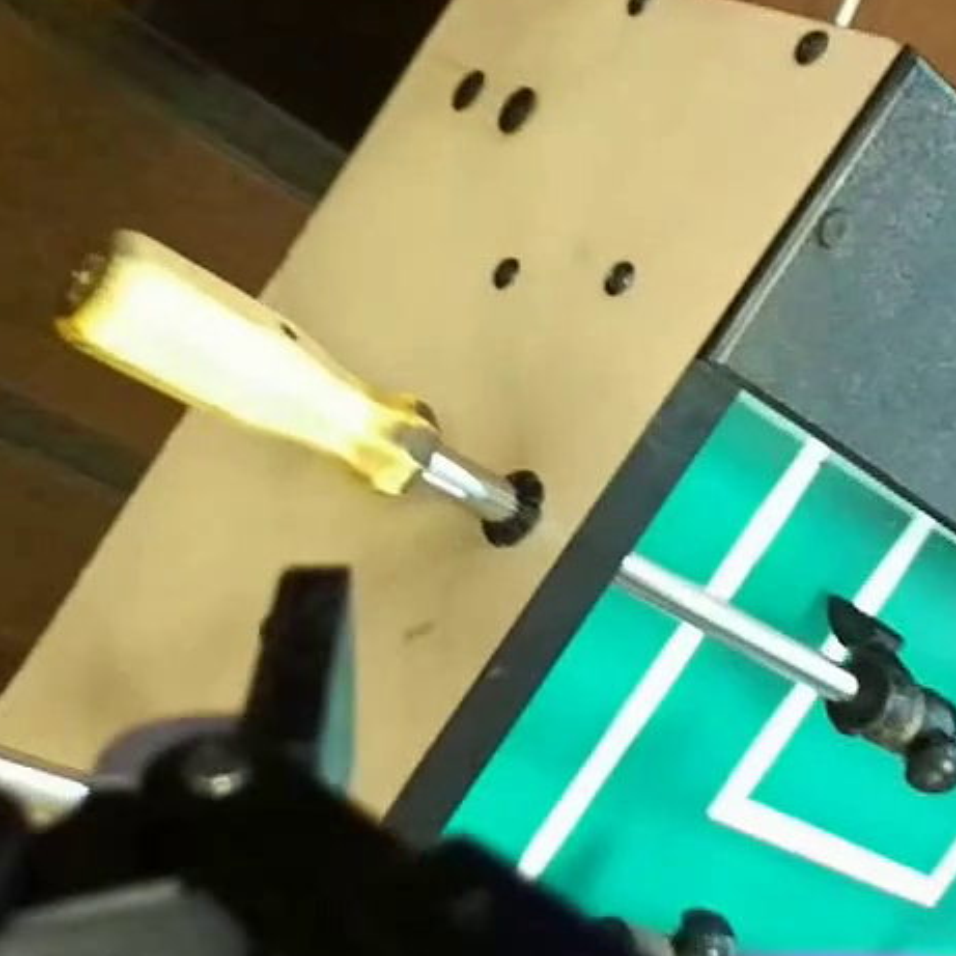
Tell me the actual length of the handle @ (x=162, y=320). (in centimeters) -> Maybe 12.8 centimeters.
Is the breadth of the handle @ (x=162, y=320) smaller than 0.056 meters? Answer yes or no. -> yes
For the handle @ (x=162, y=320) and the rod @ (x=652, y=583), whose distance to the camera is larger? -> The rod is the more distant one.
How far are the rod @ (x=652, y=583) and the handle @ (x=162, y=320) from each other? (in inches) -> That's roughly 8.6 inches.
